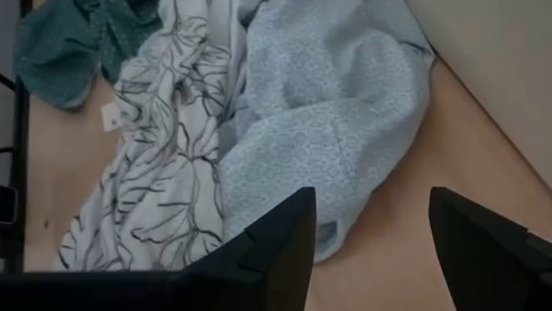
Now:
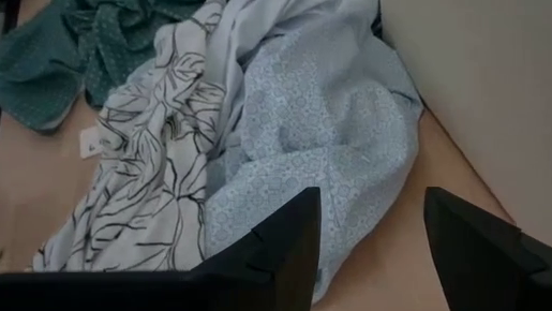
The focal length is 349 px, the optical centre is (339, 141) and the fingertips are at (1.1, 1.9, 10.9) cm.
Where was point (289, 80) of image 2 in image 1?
[291, 36]
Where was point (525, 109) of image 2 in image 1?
[537, 45]
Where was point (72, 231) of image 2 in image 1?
[101, 196]
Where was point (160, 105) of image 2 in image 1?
[168, 72]
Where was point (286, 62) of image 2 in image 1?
[287, 18]
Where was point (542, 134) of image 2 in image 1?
out of view
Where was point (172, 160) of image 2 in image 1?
[184, 123]
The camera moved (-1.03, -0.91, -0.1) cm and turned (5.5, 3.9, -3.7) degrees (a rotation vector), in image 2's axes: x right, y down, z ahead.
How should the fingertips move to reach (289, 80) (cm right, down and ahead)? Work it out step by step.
Same point in image 1: (291, 36)
Lens distortion: small
Corrected for the turn = (291, 36) rotated by (-5.5, -3.9, 3.7) degrees = (274, 67)
Shift in x = 274 - 289 = -15 px
Pixels from centre = 274 - 339 = -65 px
Depth = (focal length * move right - pixels from centre * move ahead) / shift = (349 * (-1.03) - (-65) * (-0.1)) / (-15) = (-359.47 - 6.5) / (-15) = -365.97 / (-15) = 24.4 cm
Right of the camera = (x - centre x) * depth / focal length = (289 - 339) * 24.4 / 349 = -3.5 cm
Down from the camera = (y - centre y) * depth / focal length = (80 - 141) * 24.4 / 349 = -4.3 cm
Offset = (right, down, depth) - fingertips = (-3.5, -4.3, 24.4) - (1.1, 1.9, 10.9) = (-4.6, -6.2, 13.5) cm
Between the fingers? no
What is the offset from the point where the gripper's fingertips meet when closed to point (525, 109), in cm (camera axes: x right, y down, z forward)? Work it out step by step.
Same point in image 1: (537, 45)
Lens distortion: small
Corrected for the turn = (537, 45) rotated by (-5.5, -3.9, 3.7) degrees = (508, 94)
Shift in x = 508 - 525 = -17 px
Pixels from centre = 508 - 339 = 169 px
Depth = (focal length * move right - pixels from centre * move ahead) / shift = (349 * (-1.03) - 169 * (-0.1)) / (-17) = (-359.47 - (-16.9)) / (-17) = -342.57 / (-17) = 20.2 cm
Right of the camera = (x - centre x) * depth / focal length = (525 - 339) * 20.2 / 349 = 10.8 cm
Down from the camera = (y - centre y) * depth / focal length = (109 - 141) * 20.2 / 349 = -1.9 cm
Offset = (right, down, depth) - fingertips = (10.8, -1.9, 20.2) - (1.1, 1.9, 10.9) = (9.7, -3.8, 9.3) cm
Between the fingers? no
